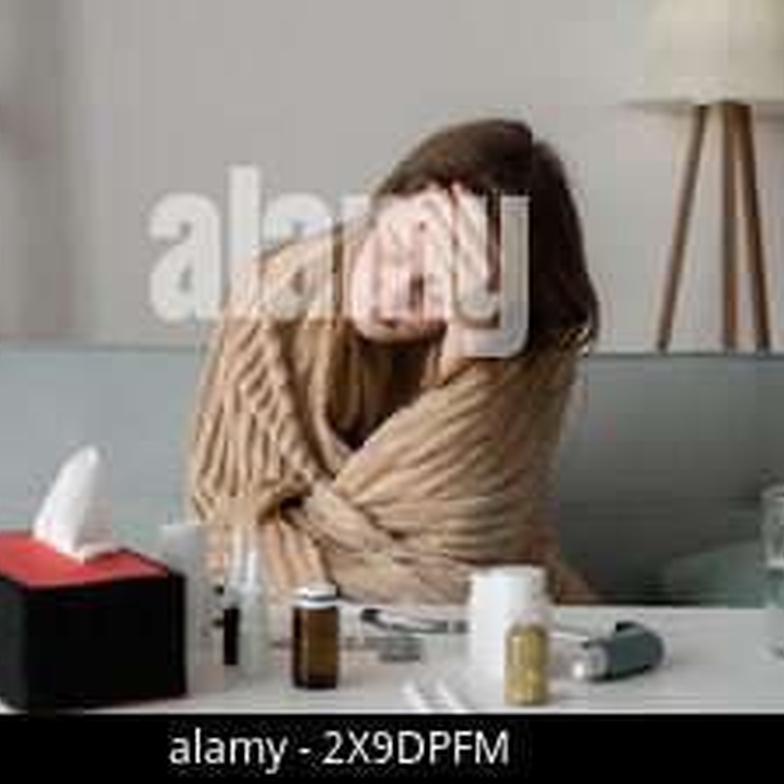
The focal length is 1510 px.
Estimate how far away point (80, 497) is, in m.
0.997
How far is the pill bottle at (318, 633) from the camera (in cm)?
95.9
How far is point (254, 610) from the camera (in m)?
0.996
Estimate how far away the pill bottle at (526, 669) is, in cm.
91.9
